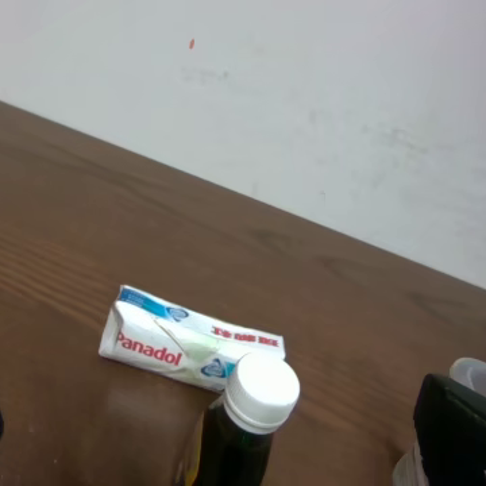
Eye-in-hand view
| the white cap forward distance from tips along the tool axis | 3 in |
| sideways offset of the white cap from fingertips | right 1 in |
